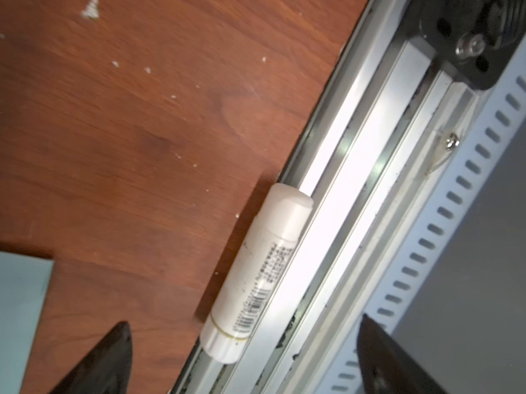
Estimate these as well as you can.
As the camera sees it, on which side, right or left, is the white glue stick at x=255, y=272 free to be touched without a sideways swipe also catching the aluminium rail at x=351, y=172? Answer: Left.
To keep a tool well away from the white glue stick at x=255, y=272, on which side of the aluminium rail at x=351, y=172 should it wait, right or left in the image? Answer: Right.
